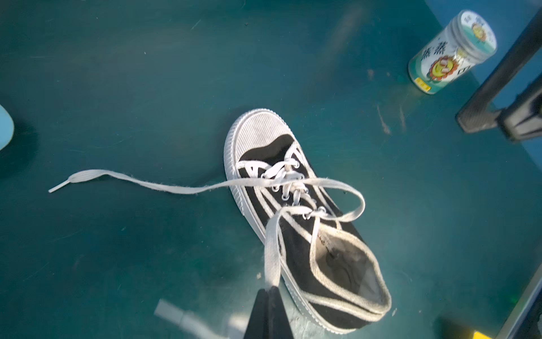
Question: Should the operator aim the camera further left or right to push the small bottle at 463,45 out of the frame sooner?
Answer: Left

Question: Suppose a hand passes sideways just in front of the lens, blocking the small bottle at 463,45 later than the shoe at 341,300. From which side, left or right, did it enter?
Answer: Left

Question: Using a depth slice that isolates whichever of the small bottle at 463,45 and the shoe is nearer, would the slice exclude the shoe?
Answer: No

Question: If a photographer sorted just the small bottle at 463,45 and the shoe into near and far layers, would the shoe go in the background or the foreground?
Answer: The foreground

